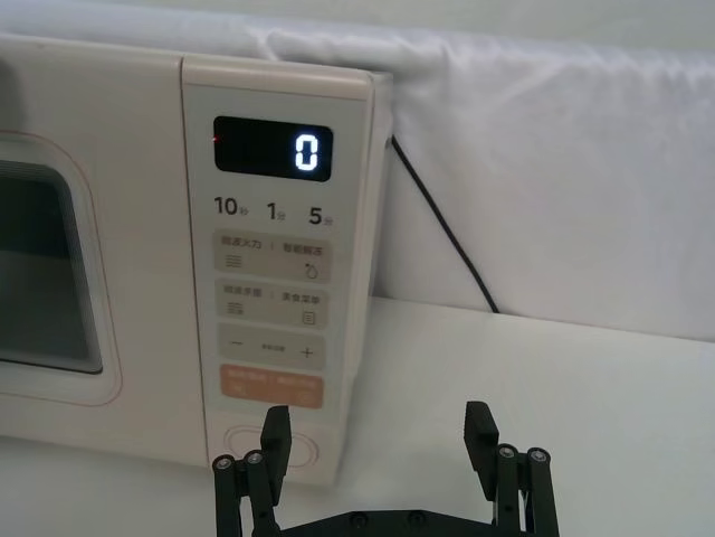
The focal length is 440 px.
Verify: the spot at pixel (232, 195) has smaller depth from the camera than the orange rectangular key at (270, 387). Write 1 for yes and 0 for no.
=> 1
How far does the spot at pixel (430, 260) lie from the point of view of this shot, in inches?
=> Its depth is about 20.4 inches.
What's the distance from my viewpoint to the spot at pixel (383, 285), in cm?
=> 54.3 centimetres.
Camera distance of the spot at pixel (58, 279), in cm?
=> The spot at pixel (58, 279) sits about 23.7 centimetres away.
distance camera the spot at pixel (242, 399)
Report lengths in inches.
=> 9.9 inches or so.
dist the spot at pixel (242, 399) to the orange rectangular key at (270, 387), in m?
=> Around 0.020 metres.
